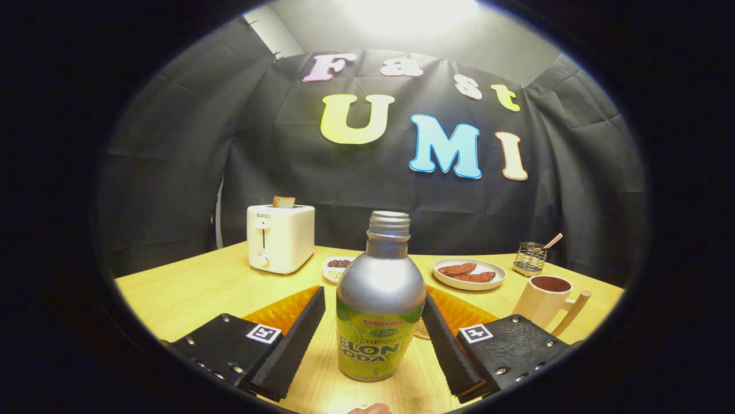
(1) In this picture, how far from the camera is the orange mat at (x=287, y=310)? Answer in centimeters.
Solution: About 10.0 cm from the camera.
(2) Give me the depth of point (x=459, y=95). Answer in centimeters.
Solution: The depth is 71.8 cm.
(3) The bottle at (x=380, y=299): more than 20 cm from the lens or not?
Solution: Nope
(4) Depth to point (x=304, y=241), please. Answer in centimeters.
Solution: Roughly 43.6 cm.
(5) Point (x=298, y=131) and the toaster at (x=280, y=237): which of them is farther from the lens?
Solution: Point (x=298, y=131).
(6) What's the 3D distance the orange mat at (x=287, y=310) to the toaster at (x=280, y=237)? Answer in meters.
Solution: Approximately 0.283 m.
